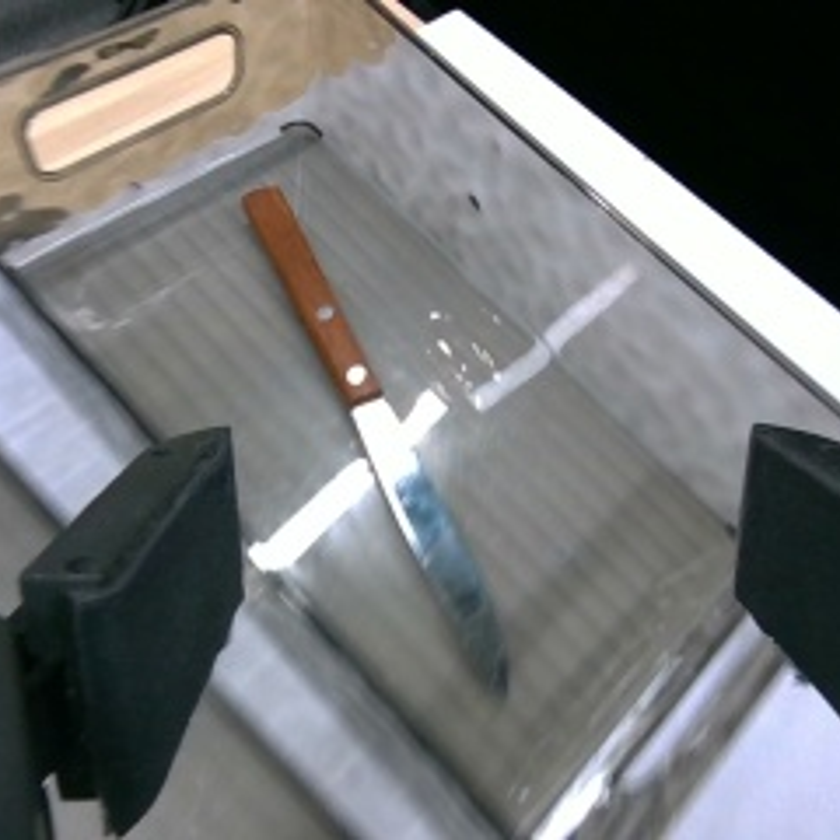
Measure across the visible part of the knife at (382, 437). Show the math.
Actual size ~ 20.4 cm
Endpoints: (260, 191), (505, 682)
Apparent size = sqrt((505 - 260)**2 + (682 - 191)**2) = 549 px
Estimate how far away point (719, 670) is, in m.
0.256
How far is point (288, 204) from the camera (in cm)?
30.3
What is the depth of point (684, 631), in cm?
25.9
